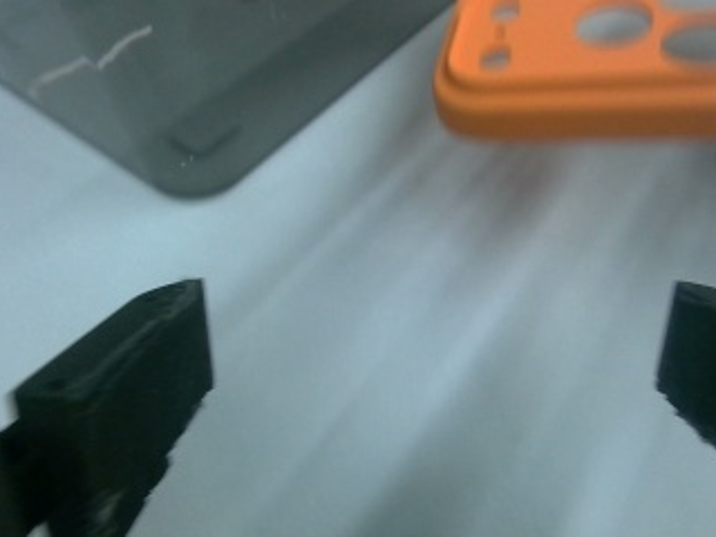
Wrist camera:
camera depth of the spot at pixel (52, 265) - 16.8 centimeters
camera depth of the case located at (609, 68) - 10.0 centimeters
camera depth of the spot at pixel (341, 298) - 16.3 centimeters
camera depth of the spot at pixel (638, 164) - 19.7 centimeters
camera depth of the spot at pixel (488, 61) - 11.2 centimeters
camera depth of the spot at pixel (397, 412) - 14.4 centimeters
